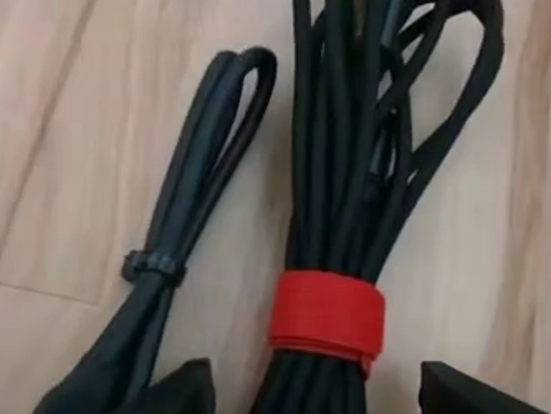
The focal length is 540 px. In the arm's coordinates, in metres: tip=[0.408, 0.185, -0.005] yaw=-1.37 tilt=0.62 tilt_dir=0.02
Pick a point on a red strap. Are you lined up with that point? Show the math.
Red strap: at (328, 318)
Spot straight below the gripper: (312, 380)
Gap right in the image ≈ 0.000 m
Gap up in the image ≈ 0.009 m
Image right, in the arm's axes = (cos(yaw), sin(yaw)) = (cos(-1.37), sin(-1.37)) = (0.199, -0.980)
Image up, in the arm's axes = (-sin(yaw), cos(yaw)) = (0.980, 0.199)
Move = gap right * image right + gap up * image up = 0.000 * (0.199, -0.980) + 0.009 * (0.980, 0.199) = (0.009, 0.002) m
Goal = tip + move = (0.408, 0.185) + (0.009, 0.002) = (0.417, 0.187) m
Length of the move = sqrt(0.009^2 + 0.002^2) = 0.009 m
Lined up (within 0.02 m)? 0.009 < 0.02, so yes
